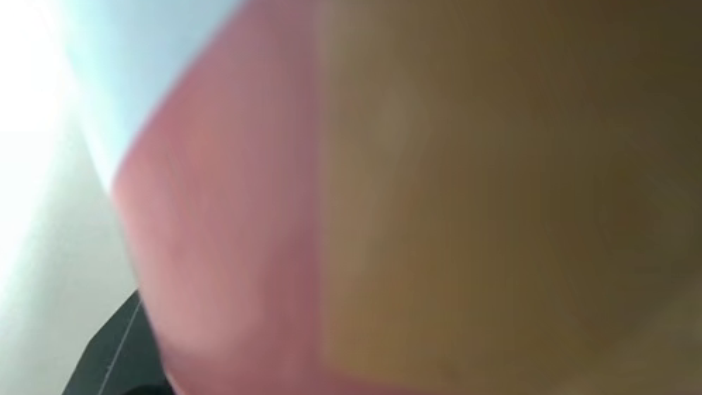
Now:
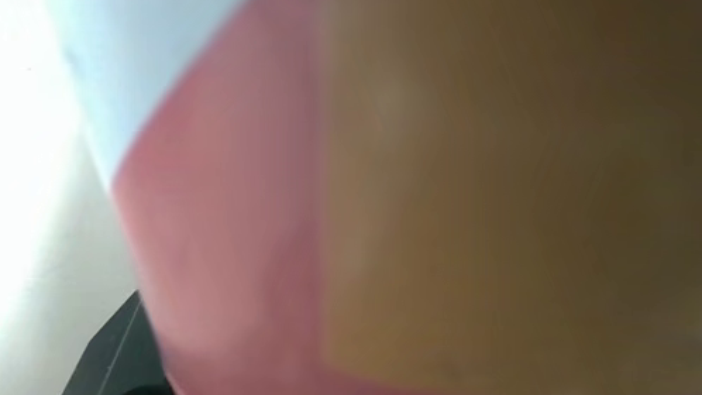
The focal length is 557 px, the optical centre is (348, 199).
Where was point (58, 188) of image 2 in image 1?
[49, 160]
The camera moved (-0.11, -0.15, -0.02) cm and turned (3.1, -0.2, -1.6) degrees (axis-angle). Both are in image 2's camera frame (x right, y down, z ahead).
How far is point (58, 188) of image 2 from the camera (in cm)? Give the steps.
Match in image 1: (49, 160)
Lens distortion: small
With the camera's turn undone = (49, 160) rotated by (-3.1, 0.2, 1.6) degrees = (53, 182)
Disparity in y = 182 - 188 = -6 px, too small to triangulate
Depth by eye: about 13.7 cm
